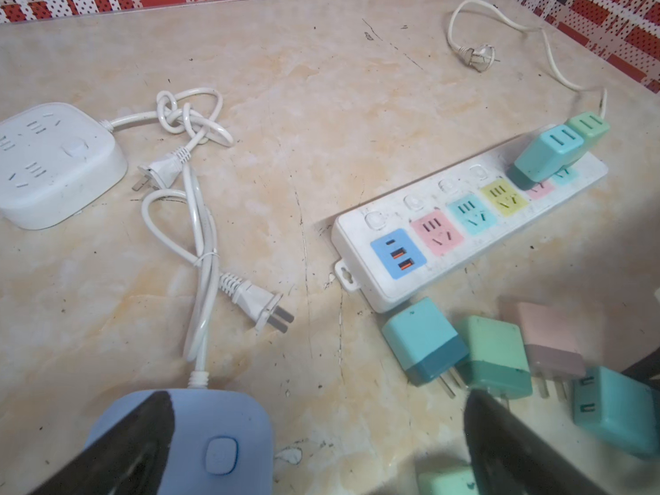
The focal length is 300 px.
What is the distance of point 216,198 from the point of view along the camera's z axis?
0.271 m

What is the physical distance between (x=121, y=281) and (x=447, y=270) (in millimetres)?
251

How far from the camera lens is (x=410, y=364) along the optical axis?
0.206 metres

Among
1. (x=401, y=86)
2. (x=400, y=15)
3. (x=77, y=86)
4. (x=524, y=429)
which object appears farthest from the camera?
(x=400, y=15)

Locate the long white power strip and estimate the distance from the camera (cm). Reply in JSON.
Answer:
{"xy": [461, 238], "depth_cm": 25.1}

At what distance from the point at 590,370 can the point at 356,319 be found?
6.77 inches

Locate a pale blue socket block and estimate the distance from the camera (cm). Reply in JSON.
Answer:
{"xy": [209, 446], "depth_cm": 15.6}

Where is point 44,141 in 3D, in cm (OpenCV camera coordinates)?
(-23.8, -8.3, 23.5)

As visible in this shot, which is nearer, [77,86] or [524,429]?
[524,429]

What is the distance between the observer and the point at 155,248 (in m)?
0.238

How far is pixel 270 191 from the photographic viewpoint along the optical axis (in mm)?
284

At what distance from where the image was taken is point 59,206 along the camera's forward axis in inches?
8.89

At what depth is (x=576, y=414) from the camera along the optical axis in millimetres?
227

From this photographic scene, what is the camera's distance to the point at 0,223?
0.228 m

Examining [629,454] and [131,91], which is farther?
[131,91]

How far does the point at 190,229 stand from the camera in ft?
0.825

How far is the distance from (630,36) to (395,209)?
2.095ft

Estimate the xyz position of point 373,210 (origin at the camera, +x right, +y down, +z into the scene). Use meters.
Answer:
(0.036, -0.029, 0.251)

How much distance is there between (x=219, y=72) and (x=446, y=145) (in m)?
0.289
